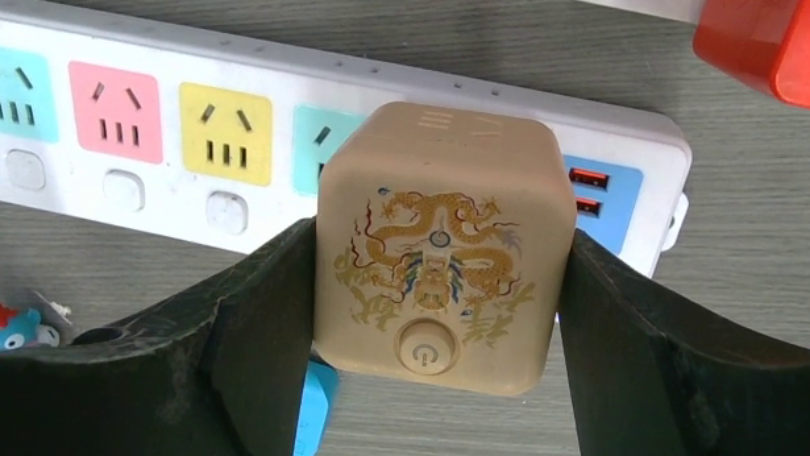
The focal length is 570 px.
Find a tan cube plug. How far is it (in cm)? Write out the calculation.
Position in the image: (445, 219)
Edge pixels: (318, 229), (566, 264)
Apparent size = sqrt((566 - 318)^2 + (264 - 229)^2) = 250 px
Actual size ≈ 5.4 cm
Depth = focal length * actual size / apparent size = 570 * 5.4 / 250 = 12.3 cm
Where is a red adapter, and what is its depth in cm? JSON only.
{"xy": [779, 34], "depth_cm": 10.7}
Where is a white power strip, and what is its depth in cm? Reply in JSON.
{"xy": [138, 124], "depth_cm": 20.4}
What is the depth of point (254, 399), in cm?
9.8
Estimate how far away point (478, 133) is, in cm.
14.2
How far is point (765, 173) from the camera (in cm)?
20.8
